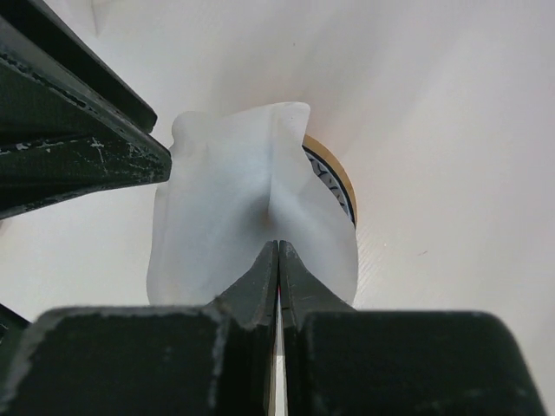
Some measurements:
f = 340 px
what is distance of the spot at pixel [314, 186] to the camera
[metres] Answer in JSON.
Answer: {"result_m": 0.15}
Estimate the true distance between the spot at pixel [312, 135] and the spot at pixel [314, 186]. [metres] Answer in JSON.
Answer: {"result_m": 0.21}
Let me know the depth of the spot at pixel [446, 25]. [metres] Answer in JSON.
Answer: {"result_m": 0.34}
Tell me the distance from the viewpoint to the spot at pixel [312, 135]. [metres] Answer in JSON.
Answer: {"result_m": 0.35}
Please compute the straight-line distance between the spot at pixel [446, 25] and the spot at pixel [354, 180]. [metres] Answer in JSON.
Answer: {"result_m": 0.18}
